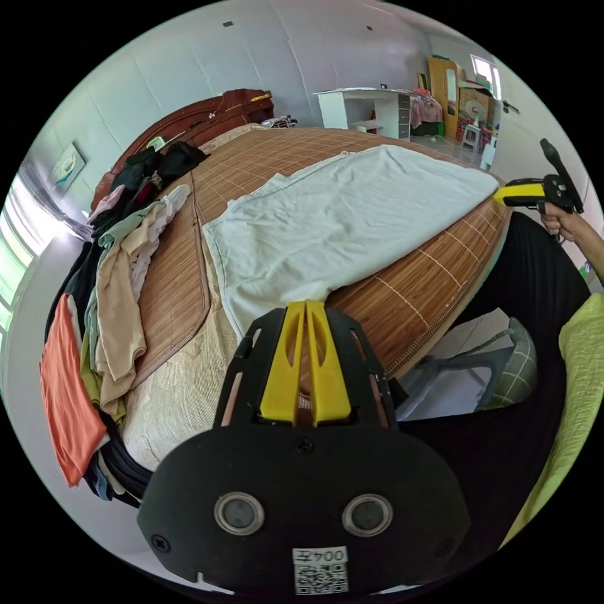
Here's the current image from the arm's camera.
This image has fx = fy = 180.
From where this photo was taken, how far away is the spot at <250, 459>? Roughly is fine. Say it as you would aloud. Four centimetres
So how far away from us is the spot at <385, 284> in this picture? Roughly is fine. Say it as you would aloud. Sixteen centimetres
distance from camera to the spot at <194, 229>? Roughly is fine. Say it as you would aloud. Thirty-seven centimetres
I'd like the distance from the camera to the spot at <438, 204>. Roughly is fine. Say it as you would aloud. Twenty-one centimetres
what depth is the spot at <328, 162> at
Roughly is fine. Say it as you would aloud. Thirty-seven centimetres
